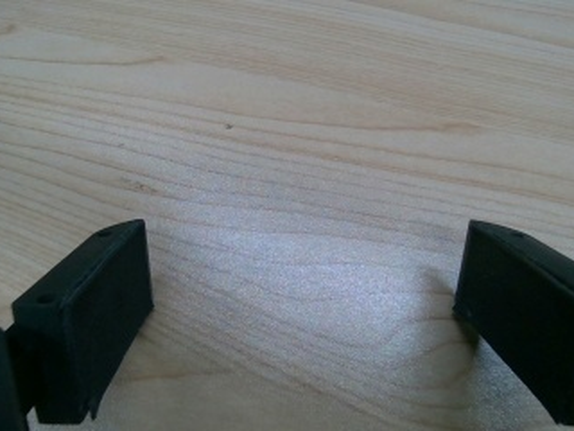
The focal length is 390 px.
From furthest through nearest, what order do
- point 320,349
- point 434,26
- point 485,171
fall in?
point 434,26
point 485,171
point 320,349

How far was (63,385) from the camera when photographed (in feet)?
0.193

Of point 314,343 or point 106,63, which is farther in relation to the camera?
point 106,63

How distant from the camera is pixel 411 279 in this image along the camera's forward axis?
109 millimetres

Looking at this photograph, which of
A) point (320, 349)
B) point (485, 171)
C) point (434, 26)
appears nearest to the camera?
point (320, 349)

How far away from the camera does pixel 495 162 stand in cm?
12.9

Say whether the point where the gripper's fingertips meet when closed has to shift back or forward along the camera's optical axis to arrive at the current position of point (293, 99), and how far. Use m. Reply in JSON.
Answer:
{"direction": "forward", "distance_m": 0.025}

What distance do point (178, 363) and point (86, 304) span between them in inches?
1.60

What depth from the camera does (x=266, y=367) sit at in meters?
0.096

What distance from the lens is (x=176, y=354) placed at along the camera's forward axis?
0.096m

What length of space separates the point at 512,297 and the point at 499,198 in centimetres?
5.7

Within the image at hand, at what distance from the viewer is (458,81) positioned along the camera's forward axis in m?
0.146

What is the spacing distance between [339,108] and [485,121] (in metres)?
0.050

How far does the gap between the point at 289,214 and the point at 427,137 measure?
0.056 meters

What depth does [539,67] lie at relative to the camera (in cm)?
15.2

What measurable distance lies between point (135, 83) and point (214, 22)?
1.70 inches

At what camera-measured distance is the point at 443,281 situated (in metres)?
0.109

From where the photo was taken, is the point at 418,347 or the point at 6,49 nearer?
the point at 418,347

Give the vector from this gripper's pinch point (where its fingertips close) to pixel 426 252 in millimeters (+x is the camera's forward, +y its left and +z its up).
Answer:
(0, -36, -4)

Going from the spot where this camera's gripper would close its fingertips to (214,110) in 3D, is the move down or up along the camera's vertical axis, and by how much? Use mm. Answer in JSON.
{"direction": "up", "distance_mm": 43}

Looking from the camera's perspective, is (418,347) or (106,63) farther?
(106,63)

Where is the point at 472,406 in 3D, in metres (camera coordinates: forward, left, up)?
(0.095, -0.044, -0.046)

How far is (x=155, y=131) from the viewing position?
0.422 ft

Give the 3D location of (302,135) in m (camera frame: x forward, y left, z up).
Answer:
(0.131, -0.005, 0.027)

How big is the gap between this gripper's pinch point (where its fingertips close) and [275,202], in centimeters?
1.4

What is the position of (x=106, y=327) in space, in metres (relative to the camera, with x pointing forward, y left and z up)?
(0.068, 0.032, -0.020)

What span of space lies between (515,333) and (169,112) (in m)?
0.117
